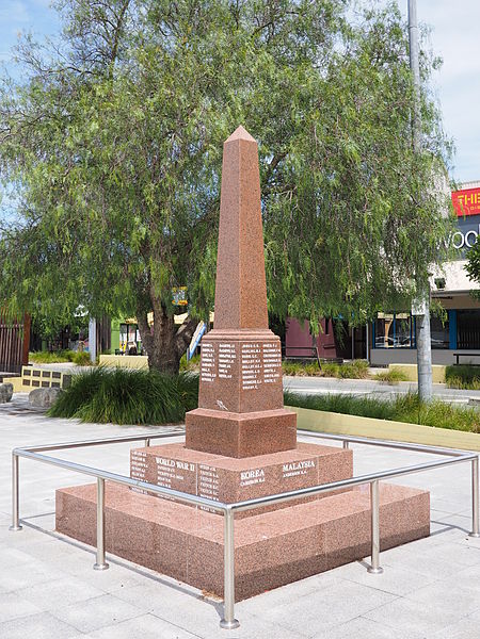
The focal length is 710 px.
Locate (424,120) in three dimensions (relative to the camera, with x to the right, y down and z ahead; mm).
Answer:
(3685, -3984, 14203)

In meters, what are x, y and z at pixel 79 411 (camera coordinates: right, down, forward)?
(-3.34, 1.92, 14.75)

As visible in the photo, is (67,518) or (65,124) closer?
(67,518)

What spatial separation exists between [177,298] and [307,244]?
3.54 metres

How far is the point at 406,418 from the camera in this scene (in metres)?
12.8

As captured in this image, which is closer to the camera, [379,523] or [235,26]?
[379,523]

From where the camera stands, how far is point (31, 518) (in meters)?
7.06

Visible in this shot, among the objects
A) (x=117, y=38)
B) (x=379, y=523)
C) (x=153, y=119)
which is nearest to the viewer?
(x=379, y=523)

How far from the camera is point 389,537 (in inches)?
239

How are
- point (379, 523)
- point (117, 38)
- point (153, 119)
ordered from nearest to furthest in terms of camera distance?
point (379, 523), point (153, 119), point (117, 38)

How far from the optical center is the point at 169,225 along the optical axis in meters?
12.4

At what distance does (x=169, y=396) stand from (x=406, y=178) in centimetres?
635

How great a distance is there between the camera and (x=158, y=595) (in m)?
4.89

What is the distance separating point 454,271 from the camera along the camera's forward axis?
28922 mm

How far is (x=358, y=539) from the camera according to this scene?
5.71 m

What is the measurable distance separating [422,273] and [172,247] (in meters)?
4.85

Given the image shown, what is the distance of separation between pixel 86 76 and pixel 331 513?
12.1 meters

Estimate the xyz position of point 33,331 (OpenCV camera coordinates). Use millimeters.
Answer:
(-16843, 1001, 57875)

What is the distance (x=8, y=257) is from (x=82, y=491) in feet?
29.2

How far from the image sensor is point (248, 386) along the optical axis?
6.55 metres

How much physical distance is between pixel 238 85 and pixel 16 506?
9131mm

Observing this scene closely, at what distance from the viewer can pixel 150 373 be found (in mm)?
15164
